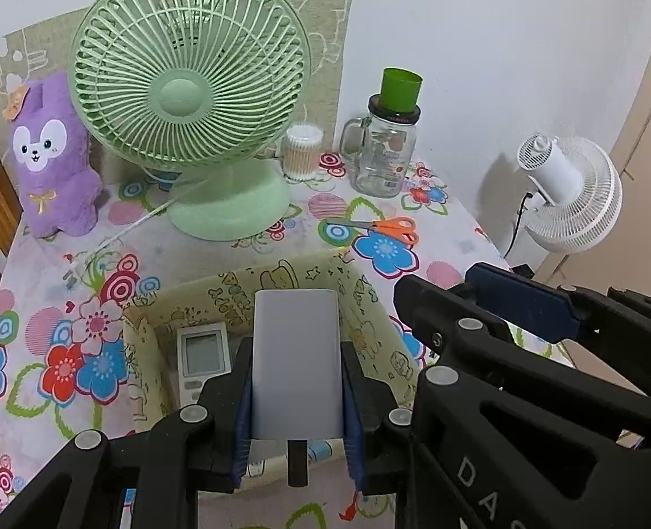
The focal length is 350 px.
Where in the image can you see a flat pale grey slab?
(295,326)

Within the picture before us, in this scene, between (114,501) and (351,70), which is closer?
(114,501)

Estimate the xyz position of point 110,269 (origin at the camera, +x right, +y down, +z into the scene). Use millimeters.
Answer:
(-262, 7, 371)

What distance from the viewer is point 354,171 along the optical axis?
19.94 inches

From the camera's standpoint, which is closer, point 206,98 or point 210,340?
point 206,98

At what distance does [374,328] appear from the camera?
0.27 metres

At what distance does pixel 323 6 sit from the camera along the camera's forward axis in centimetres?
39.7

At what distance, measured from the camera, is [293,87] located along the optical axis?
0.921 ft

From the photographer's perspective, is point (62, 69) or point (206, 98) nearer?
point (206, 98)

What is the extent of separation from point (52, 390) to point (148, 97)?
0.30m

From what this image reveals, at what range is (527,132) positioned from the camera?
74.3cm

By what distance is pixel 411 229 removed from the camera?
1.576ft

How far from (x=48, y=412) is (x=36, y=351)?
0.260 ft

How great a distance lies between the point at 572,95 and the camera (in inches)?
27.36

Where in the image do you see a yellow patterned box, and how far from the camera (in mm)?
(231, 287), 276 mm

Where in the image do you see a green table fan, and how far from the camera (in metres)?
(190, 99), 0.239 metres

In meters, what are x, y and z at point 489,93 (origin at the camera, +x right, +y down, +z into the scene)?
(0.352, -0.354, 0.614)

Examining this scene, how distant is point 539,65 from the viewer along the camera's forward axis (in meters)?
0.59

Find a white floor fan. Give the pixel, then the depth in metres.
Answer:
(568, 196), 0.630 metres

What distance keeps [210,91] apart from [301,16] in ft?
0.90

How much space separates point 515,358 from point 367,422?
3.7 centimetres

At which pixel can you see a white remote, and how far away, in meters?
(204, 361), 0.261 meters
